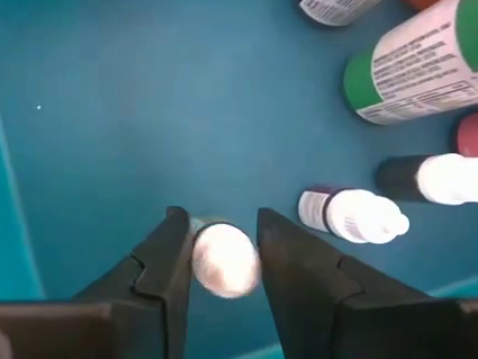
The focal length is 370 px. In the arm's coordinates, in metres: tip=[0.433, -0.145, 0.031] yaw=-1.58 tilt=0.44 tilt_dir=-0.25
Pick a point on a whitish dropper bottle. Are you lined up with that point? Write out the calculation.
Whitish dropper bottle: pixel (224, 262)
Spot straight below the gripper: (224, 220)
Error right in the image ≈ -0.004 m
Error up in the image ≈ -0.009 m
Image right, in the arm's axes = (cos(yaw), sin(yaw)) = (cos(-1.58), sin(-1.58)) = (-0.009, -1.000)
Image up, in the arm's axes = (-sin(yaw), cos(yaw)) = (1.000, -0.009)
Move = error right * image right + error up * image up = -0.004 * (-0.009, -1.000) + (-0.009) * (1.000, -0.009) = (-0.009, 0.004) m
Goal = tip + move = (0.433, -0.145) + (-0.009, 0.004) = (0.424, -0.141) m
Distance to move = sqrt((-0.009)^2 + 0.004^2) = 0.010 m
Lined up (within 0.02 m)? 0.010 < 0.02, so yes
